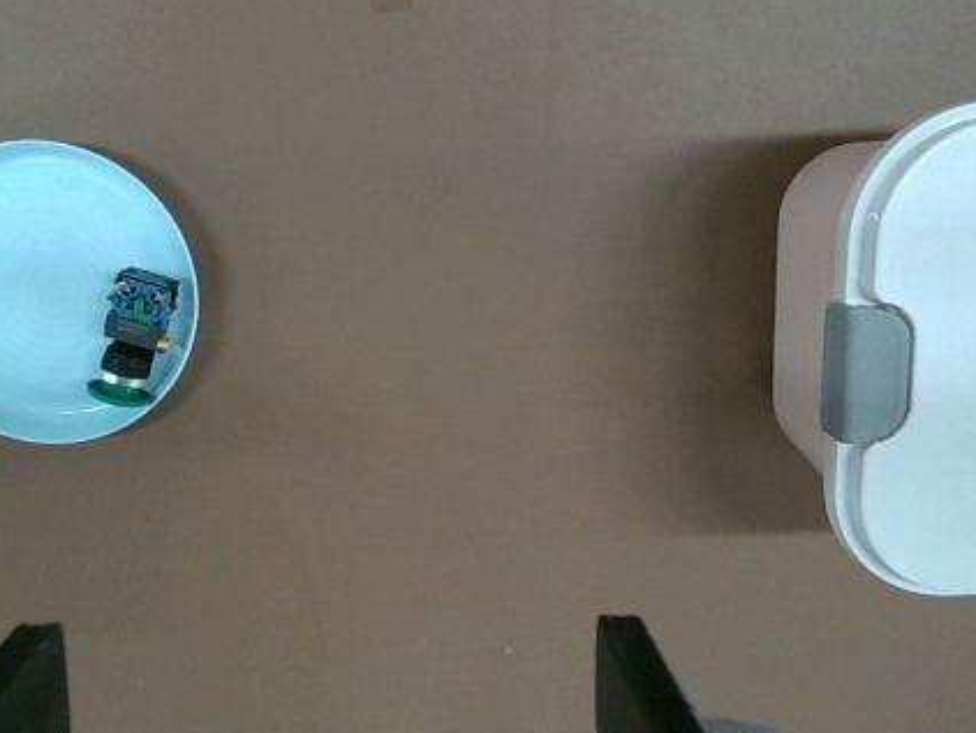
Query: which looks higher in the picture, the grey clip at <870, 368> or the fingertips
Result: The grey clip at <870, 368>.
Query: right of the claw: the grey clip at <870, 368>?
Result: Yes.
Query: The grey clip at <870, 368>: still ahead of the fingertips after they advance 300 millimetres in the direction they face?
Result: No.
